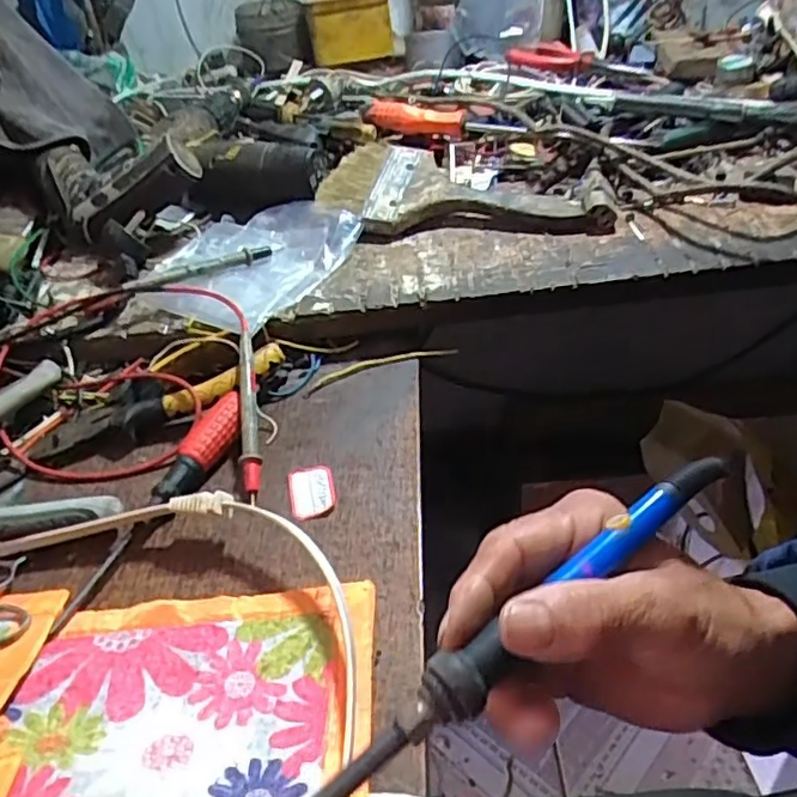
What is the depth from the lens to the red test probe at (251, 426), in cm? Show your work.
Opposite edges: (248, 331), (251, 503)
Physical size across the view ≈ 10.3 cm
Apparent size = √((251 - 248)² + (503 - 331)²) = 172 px
Focal length ≈ 700 px
Distance = focal length × physical size / apparent size = 700 × 10.3 / 172 = 41.9 cm
